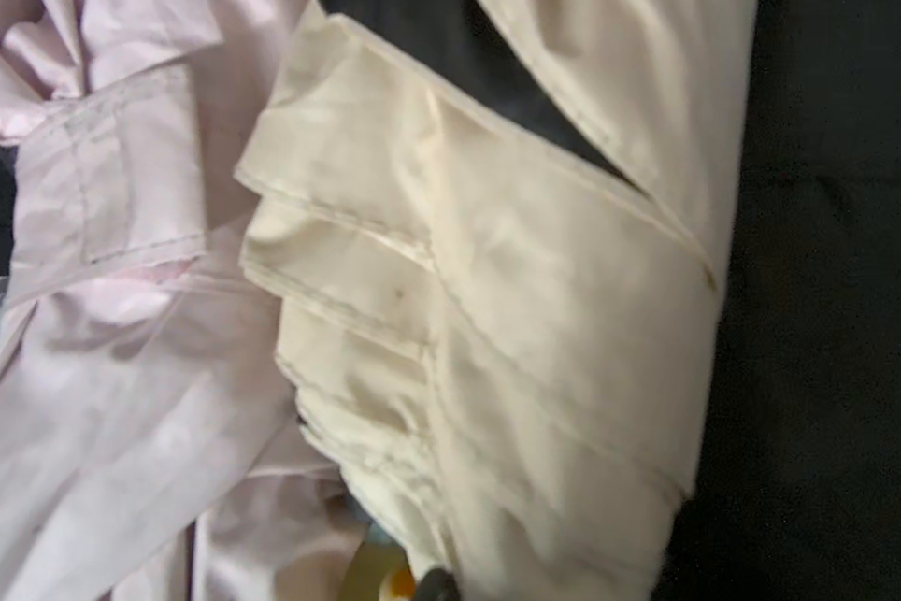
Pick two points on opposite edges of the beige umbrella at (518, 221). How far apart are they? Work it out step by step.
Real size ~ 6.2 cm
Edge pixels: (256, 192), (729, 246)
Size in the image = sqrt((729 - 256)**2 + (246 - 192)**2) = 476 px
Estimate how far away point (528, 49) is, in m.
0.069
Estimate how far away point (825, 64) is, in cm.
9.8
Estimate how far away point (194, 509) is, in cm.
10.4
